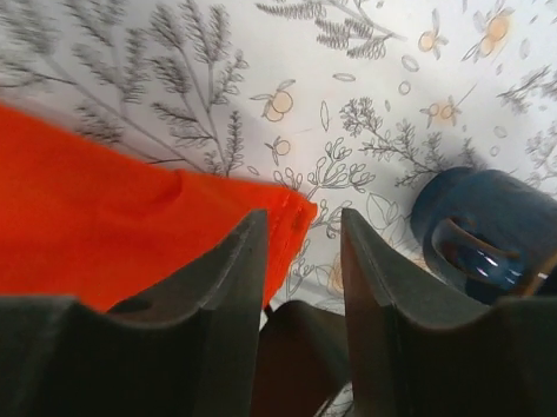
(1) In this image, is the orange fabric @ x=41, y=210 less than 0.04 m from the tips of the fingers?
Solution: no
